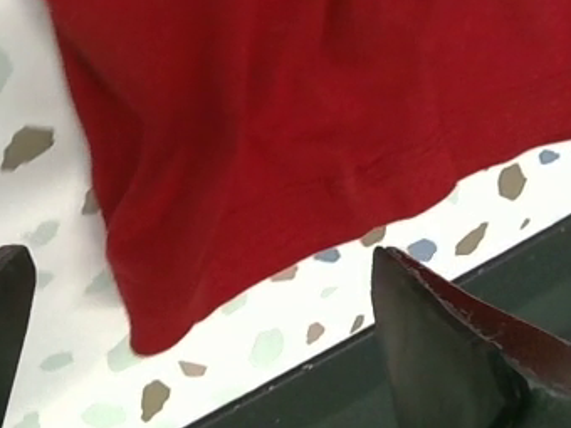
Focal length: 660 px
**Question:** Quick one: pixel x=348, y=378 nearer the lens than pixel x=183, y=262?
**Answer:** no

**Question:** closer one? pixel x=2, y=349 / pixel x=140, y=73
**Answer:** That's pixel x=2, y=349.

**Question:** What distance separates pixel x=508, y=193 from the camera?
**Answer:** Its depth is about 12 inches.

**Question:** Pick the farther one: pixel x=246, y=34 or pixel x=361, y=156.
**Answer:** It's pixel x=361, y=156.

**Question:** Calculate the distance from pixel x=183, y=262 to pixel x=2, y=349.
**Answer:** That's roughly 4 inches.

